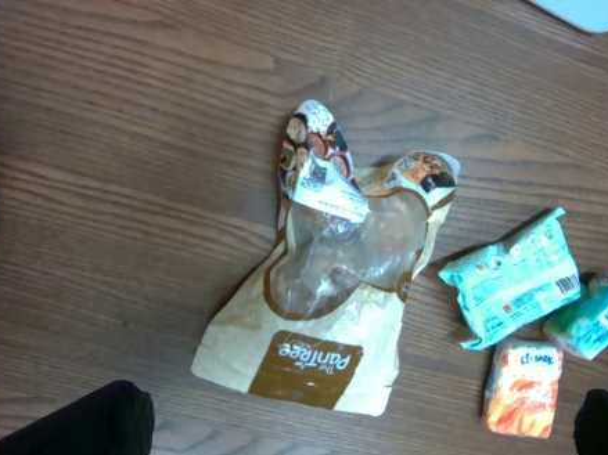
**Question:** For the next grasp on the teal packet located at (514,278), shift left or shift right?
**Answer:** I'm going with right.

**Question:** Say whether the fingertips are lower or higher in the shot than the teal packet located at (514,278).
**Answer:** In the shot, the fingertips appear lower than the teal packet located at (514,278).

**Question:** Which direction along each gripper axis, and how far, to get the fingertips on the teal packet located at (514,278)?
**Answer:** Go 121 mm right, 103 mm down and 236 mm forward.

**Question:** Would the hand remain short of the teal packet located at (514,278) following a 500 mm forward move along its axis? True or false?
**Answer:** False.

